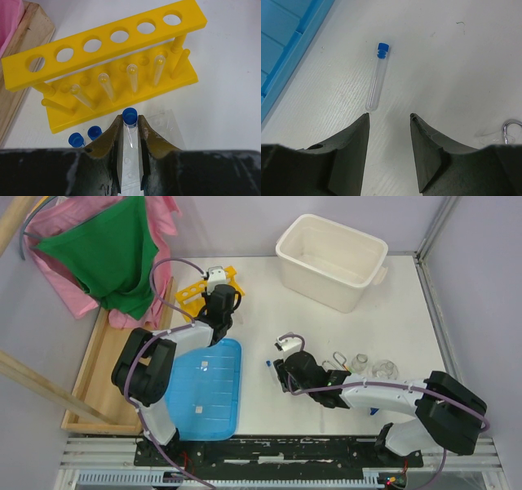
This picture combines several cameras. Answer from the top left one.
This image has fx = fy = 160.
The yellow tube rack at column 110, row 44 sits 175 mm from the camera.
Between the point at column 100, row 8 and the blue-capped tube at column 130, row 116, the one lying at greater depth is the point at column 100, row 8.
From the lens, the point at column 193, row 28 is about 179 mm away.
